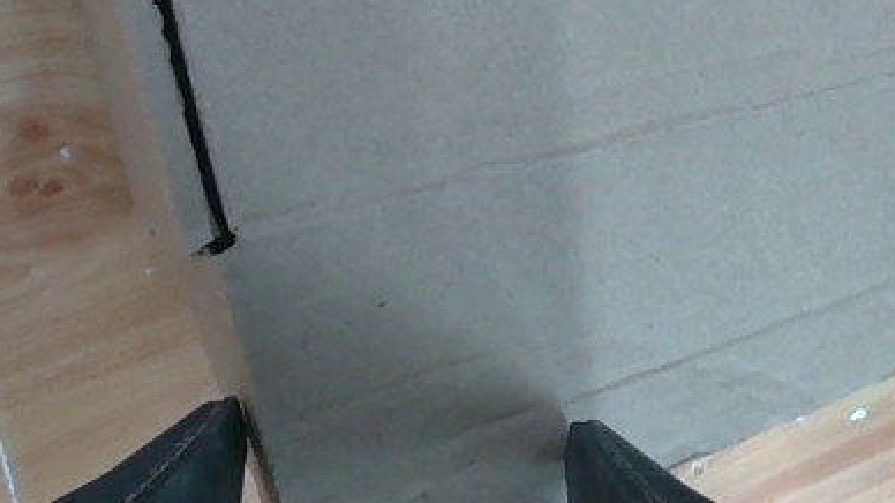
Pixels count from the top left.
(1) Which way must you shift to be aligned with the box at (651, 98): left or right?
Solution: right
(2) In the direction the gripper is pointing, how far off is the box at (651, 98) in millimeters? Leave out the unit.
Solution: 43
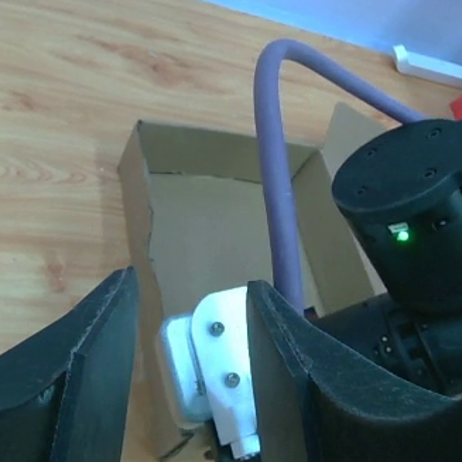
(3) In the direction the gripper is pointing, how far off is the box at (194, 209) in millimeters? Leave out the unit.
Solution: 256
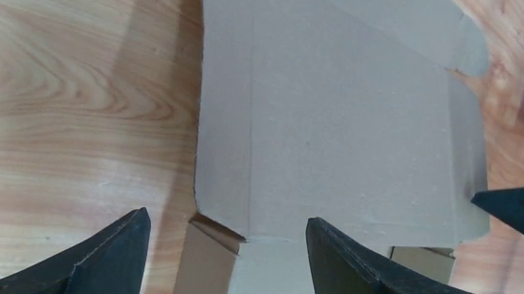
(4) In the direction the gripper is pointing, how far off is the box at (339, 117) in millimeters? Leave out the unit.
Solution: 128
